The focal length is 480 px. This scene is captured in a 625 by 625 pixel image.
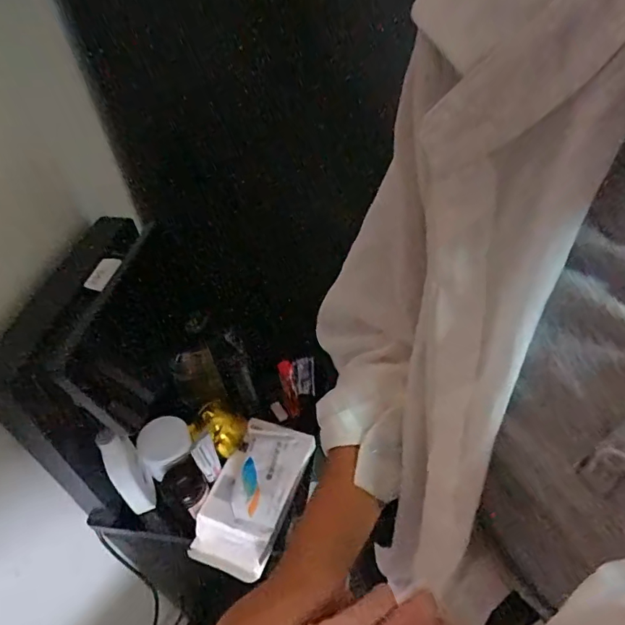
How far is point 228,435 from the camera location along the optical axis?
27.90 inches

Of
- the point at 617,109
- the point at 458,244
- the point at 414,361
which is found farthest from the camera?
the point at 414,361

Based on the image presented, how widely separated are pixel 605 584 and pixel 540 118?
185mm

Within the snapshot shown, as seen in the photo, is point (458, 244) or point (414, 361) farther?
point (414, 361)

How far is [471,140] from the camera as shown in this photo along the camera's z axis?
0.666 ft

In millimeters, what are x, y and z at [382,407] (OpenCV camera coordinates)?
(49, 67, 335)

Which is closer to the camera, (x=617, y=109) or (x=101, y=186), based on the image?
(x=617, y=109)

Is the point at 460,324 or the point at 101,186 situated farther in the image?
the point at 101,186

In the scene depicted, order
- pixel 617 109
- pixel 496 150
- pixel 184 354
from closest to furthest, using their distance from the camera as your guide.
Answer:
pixel 617 109, pixel 496 150, pixel 184 354

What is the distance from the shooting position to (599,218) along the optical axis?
182 millimetres

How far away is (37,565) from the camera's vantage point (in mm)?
672

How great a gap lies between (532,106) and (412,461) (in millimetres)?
233

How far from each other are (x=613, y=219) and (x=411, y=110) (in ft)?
0.413

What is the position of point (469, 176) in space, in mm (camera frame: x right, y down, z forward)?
(69, -60, 210)

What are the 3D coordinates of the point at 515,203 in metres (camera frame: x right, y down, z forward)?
(0.087, -0.046, 0.204)

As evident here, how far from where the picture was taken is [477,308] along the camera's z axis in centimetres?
23.4

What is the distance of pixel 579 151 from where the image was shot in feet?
0.592

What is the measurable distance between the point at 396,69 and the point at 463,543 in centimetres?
50.0

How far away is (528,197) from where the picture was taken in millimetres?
199

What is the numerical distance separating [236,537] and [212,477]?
91 millimetres

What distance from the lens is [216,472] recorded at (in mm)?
704

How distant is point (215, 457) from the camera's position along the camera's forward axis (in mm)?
696

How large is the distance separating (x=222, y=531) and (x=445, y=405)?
1.715ft
